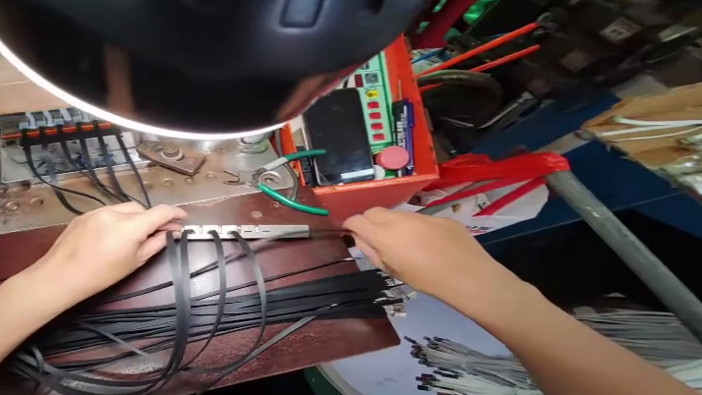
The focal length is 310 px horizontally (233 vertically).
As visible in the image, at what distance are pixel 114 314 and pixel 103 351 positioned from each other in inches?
1.63

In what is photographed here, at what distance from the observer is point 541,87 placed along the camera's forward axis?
0.76 m

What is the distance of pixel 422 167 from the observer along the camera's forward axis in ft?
1.73

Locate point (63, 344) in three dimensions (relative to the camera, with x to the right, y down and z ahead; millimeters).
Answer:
(-219, 159, 169)

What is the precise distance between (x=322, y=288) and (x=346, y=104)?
316 millimetres

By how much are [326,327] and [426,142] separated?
1.159 feet

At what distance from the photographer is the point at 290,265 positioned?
1.030 ft

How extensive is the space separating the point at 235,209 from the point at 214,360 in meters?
0.20

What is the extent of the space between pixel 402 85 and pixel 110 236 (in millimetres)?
471

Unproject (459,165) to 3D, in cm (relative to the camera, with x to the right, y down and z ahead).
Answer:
(13.8, -5.5, 56.9)

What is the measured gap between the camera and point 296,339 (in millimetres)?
270

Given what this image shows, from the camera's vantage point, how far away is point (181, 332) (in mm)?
163

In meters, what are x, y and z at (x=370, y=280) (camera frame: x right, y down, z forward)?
(0.020, 0.109, 0.334)

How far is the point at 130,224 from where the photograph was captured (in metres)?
0.18

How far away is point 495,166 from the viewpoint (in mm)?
537

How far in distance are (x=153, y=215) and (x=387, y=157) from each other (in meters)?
0.35

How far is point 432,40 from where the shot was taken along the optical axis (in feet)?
6.03

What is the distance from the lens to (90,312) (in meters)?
0.20
